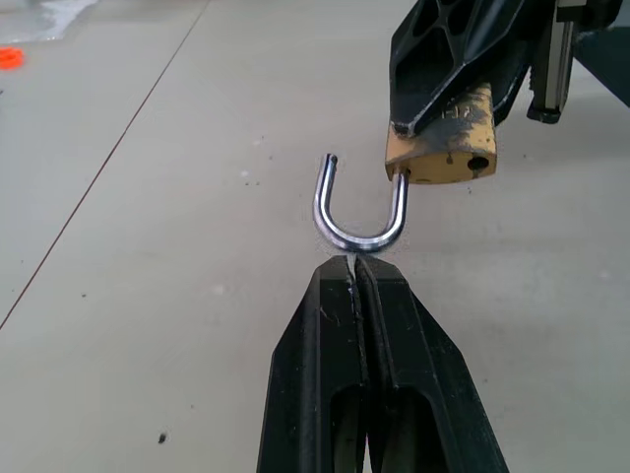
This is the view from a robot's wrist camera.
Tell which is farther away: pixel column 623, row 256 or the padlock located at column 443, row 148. pixel column 623, row 256
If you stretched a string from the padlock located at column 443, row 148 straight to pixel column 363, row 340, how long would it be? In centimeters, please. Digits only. 4.7
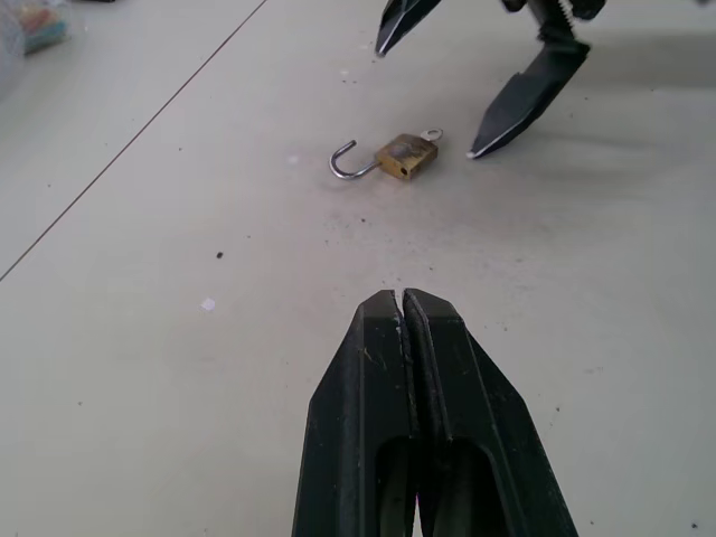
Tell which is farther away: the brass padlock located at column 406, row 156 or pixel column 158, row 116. pixel column 158, row 116
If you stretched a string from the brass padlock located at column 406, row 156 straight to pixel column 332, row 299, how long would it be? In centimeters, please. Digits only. 8.7
